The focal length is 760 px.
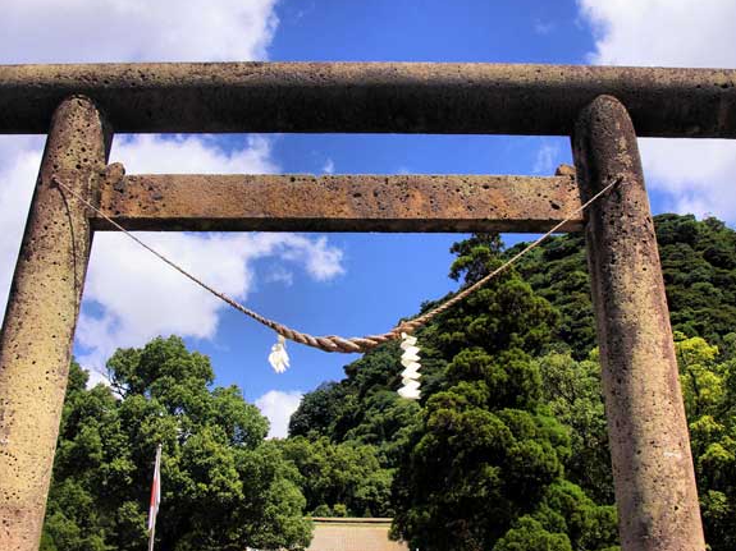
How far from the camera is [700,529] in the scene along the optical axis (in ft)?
13.6

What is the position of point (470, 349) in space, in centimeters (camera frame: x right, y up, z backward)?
(302, -219, -2253)

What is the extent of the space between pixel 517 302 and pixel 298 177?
18.5 m

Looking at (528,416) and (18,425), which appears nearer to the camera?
(18,425)

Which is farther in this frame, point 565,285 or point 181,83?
point 565,285

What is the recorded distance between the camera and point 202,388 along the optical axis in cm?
2840

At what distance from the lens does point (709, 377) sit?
77.7 feet

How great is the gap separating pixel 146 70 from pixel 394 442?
45.5 m

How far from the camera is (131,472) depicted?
25.4 meters

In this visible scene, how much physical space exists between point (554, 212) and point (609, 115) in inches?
30.3

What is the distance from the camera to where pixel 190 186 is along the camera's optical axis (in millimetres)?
5076

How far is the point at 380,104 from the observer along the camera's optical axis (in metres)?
5.33

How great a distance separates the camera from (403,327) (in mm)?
5200

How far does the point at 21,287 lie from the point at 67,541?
111 feet

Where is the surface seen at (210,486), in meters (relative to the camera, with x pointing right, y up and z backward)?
(-5.34, -7.16, -25.65)

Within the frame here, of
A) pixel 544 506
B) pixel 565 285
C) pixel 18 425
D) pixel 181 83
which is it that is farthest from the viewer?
pixel 565 285

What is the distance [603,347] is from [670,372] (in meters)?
0.41

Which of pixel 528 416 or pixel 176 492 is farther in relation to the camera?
pixel 176 492

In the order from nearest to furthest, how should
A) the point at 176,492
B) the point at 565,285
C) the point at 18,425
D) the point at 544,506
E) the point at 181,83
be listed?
the point at 18,425 → the point at 181,83 → the point at 544,506 → the point at 176,492 → the point at 565,285

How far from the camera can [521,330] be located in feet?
74.7

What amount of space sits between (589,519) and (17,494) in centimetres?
1833

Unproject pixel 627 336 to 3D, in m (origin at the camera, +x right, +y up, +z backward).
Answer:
(1.53, -0.36, -4.53)

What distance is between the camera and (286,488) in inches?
1110
